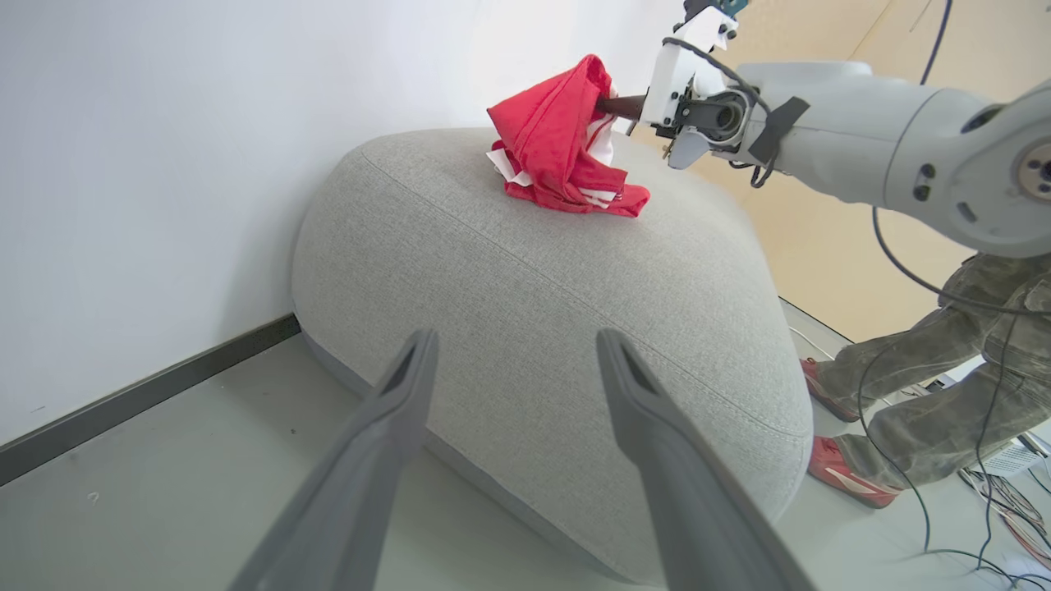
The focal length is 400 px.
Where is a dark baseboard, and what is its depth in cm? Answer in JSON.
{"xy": [149, 394], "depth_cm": 43.4}
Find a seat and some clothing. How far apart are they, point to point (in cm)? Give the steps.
Seat: pixel (526, 271), depth ≈ 36.0 cm
Clothing: pixel (558, 139), depth ≈ 36.8 cm
Offset in the image plane ≈ 12.5 cm
Depth offset = 36.8 − 36.0 = 0.8 cm
Straight-line distance = √(offset in the image plane² + depth offset²) = √(12.5² + 0.8²) = 12.5 cm
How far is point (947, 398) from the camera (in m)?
0.731
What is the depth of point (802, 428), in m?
0.334
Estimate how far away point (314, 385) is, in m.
0.544
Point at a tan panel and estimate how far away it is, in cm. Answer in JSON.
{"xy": [829, 246], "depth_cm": 160.5}
